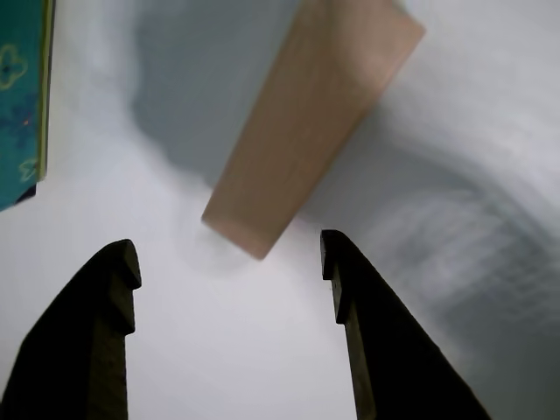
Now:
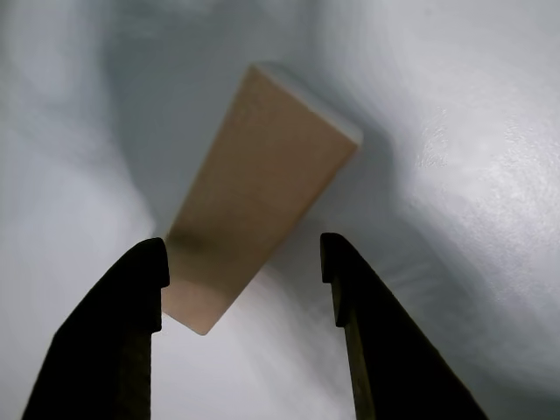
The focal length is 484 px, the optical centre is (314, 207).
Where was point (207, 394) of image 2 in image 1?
[255, 334]
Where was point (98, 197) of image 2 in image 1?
[148, 147]
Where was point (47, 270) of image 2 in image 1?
[94, 226]
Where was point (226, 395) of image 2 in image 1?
[273, 333]
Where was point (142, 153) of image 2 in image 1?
[191, 101]
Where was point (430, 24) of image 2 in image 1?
out of view
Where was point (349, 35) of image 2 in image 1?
out of view
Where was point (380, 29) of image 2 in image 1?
out of view
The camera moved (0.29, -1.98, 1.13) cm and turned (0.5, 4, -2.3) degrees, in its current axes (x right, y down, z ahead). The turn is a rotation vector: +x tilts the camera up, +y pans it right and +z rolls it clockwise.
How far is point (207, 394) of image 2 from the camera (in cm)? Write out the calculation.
Match in image 1: (255, 334)
Lens distortion: too large to triangulate
Depth ≈ 15.7 cm
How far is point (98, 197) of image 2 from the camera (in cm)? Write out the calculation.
Match in image 1: (148, 147)
Lens distortion: too large to triangulate
Depth ≈ 15.1 cm
